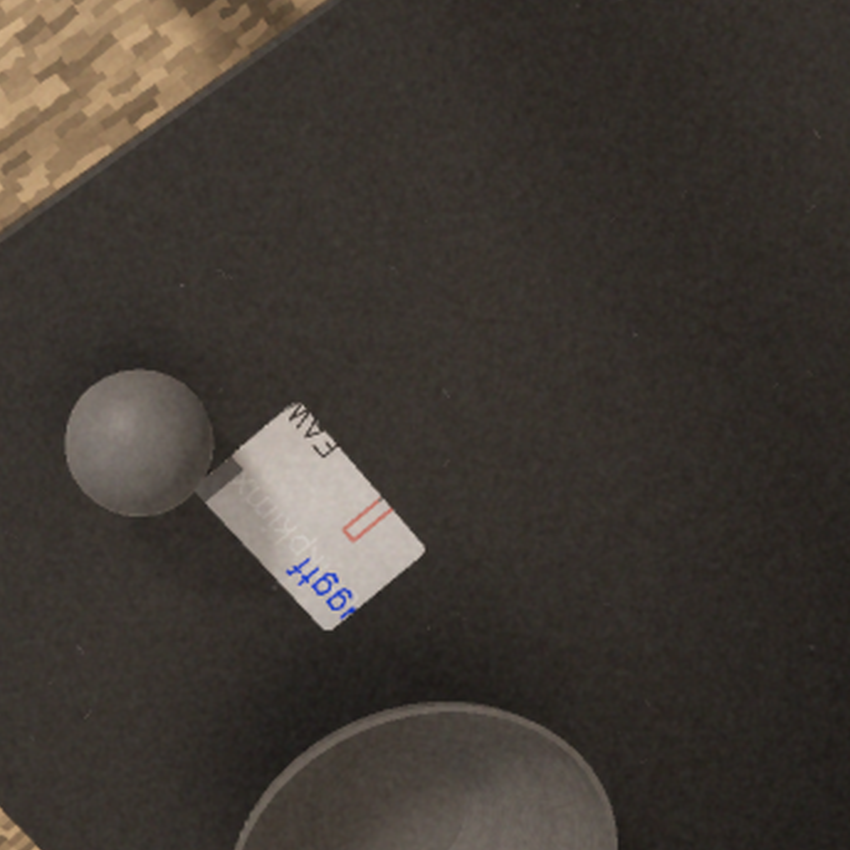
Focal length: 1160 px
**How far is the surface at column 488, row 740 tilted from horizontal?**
Roughly 41 degrees

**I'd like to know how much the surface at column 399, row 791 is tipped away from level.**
Roughly 0 degrees

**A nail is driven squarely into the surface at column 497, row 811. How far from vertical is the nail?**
Roughly 36 degrees

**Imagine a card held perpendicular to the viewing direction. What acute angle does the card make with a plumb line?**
Roughly 67 degrees

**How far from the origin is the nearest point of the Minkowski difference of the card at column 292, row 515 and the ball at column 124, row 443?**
Roughly 1.6 centimetres

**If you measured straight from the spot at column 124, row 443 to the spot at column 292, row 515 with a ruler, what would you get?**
Roughly 9.6 centimetres

